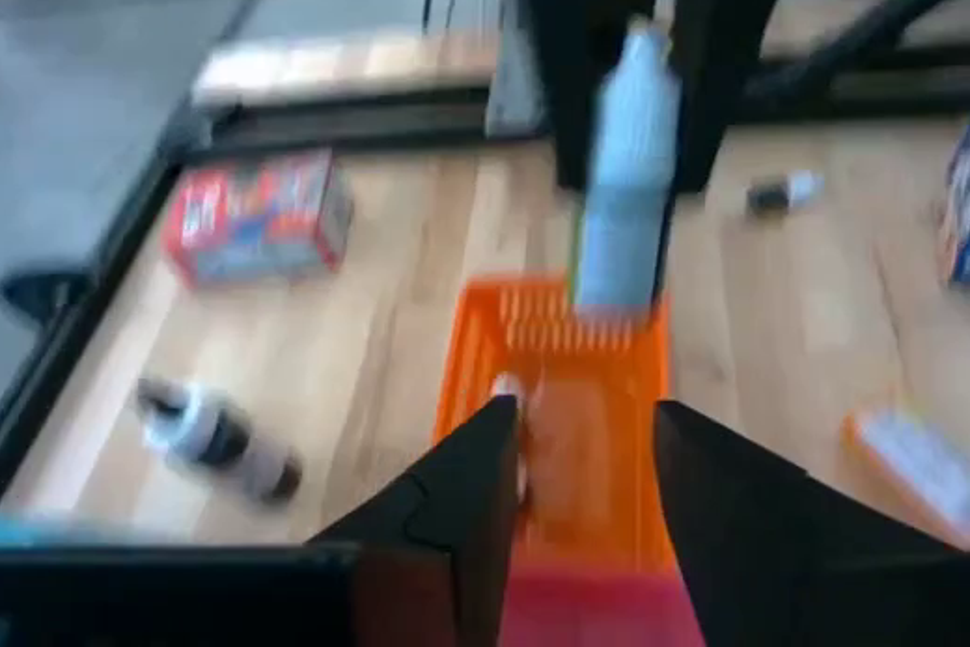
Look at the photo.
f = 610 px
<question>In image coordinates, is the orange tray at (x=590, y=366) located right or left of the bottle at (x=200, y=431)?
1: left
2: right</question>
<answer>2</answer>
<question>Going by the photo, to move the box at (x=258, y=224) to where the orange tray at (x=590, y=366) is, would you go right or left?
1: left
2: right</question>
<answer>2</answer>
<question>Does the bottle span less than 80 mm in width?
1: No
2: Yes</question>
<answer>2</answer>
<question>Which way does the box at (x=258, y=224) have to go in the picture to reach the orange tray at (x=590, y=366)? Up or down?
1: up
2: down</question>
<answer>2</answer>
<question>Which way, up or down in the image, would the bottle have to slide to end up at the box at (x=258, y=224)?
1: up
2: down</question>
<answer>1</answer>
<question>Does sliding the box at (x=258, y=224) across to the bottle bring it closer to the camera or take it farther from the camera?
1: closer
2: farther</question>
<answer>1</answer>
